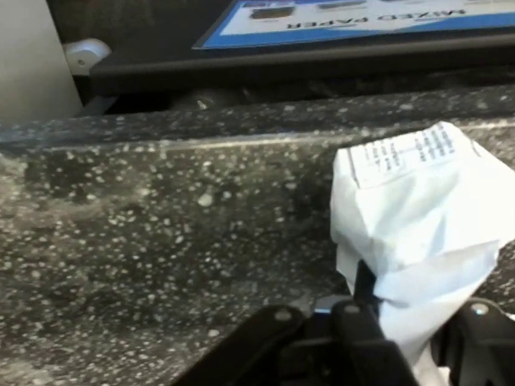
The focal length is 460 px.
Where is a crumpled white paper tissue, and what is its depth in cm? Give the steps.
Position in the image: (433, 210)
Edge pixels: (335, 158), (482, 283)
Apparent size = sqrt((482 - 335)**2 + (283 - 158)**2) = 193 px
True size ~ 5.6 cm
Depth = focal length * true size / apparent size = 460 * 5.6 / 193 = 13.3 cm
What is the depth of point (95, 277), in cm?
18.5
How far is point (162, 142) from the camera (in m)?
0.153
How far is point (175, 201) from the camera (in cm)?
16.4
